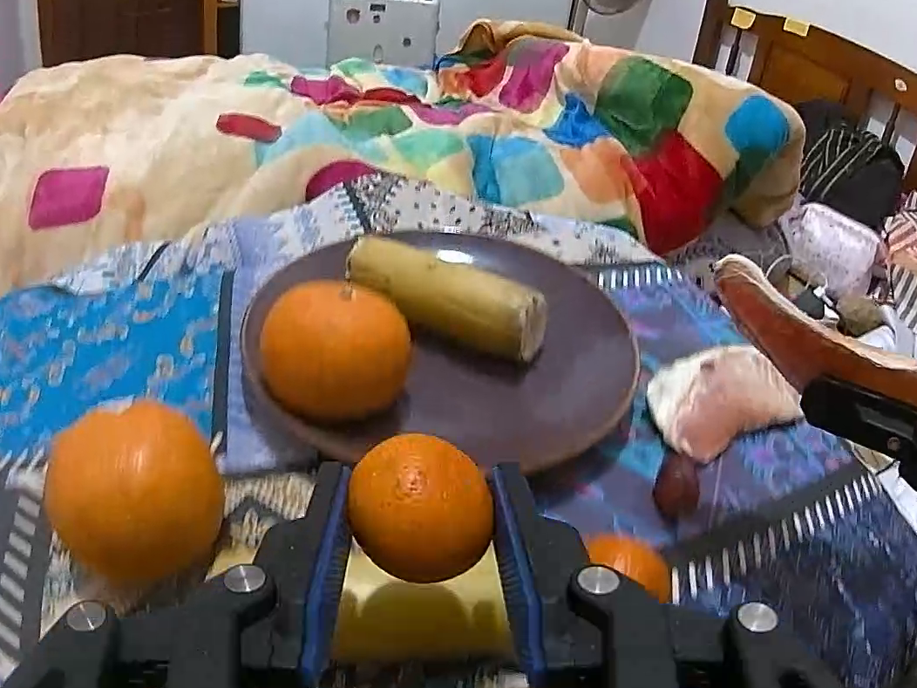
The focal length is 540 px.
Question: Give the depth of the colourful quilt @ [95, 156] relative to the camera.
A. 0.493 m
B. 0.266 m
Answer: A

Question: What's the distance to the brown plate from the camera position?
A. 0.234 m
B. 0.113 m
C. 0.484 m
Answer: A

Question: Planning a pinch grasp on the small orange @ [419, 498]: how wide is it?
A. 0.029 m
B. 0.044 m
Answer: A

